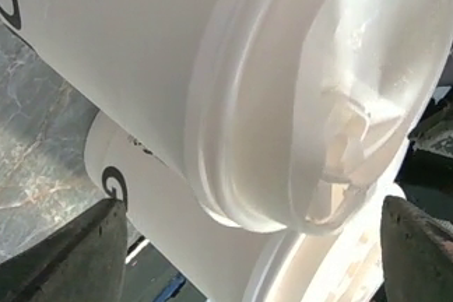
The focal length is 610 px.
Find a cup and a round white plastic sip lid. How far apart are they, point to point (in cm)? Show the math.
Cup: pixel (238, 6), depth ≈ 11.1 cm
Round white plastic sip lid: pixel (329, 37), depth ≈ 11.7 cm
Offset across the image ≈ 1.8 cm
Depth offset = 11.7 - 11.1 = 0.6 cm
Distance = √(offset across the image² + depth offset²) = √(1.8² + 0.6²) = 1.9 cm
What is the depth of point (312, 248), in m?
0.20
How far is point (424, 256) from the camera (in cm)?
10.8
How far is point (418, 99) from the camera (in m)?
0.16
